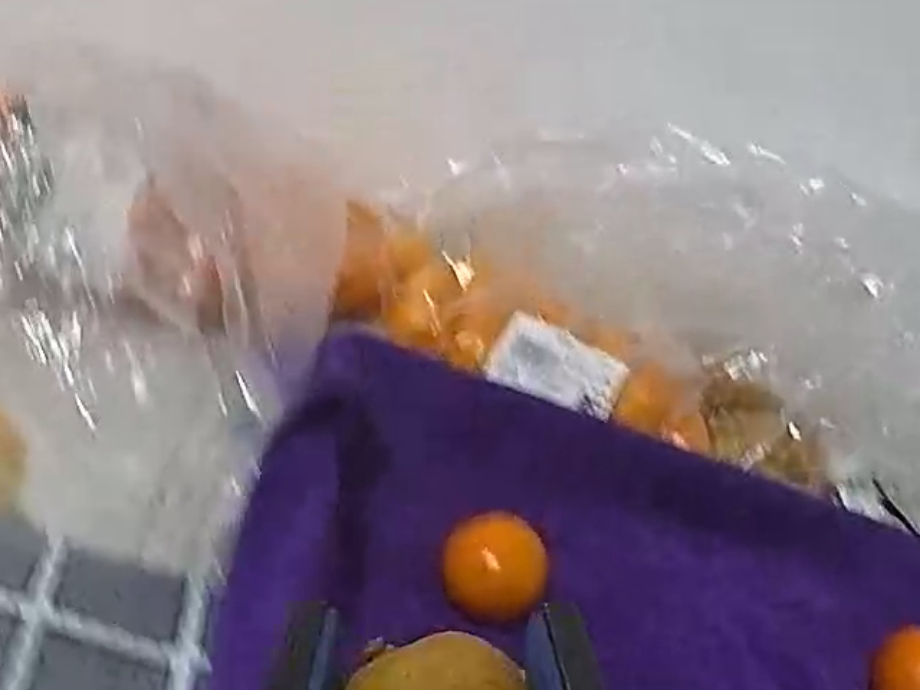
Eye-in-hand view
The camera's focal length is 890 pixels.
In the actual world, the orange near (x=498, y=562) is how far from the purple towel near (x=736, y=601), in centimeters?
13.2
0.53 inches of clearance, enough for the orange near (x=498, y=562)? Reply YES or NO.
NO.
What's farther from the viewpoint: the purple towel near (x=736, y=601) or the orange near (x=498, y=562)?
purple towel
